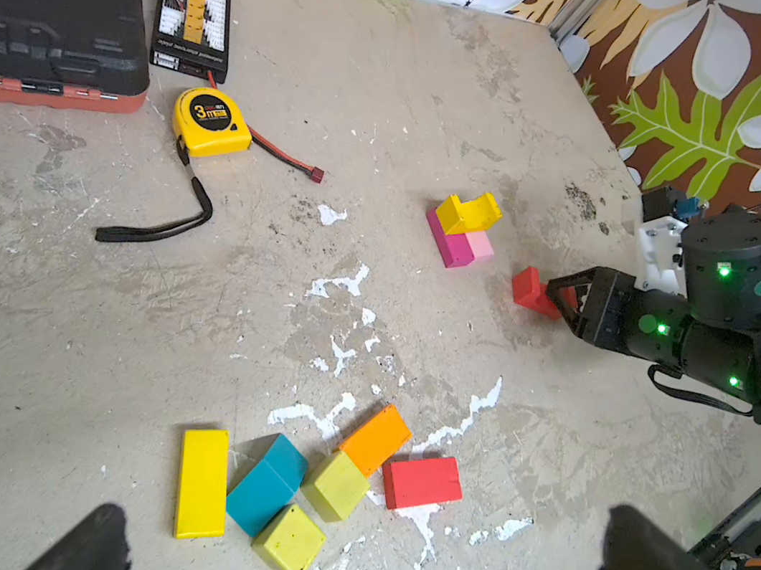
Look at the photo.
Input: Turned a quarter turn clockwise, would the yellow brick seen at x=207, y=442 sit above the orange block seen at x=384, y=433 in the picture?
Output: yes
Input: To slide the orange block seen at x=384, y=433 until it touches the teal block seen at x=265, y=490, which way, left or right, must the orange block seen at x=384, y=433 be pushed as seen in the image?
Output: left
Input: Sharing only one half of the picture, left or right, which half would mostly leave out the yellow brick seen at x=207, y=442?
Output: right
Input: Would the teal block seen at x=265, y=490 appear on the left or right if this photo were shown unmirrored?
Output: left
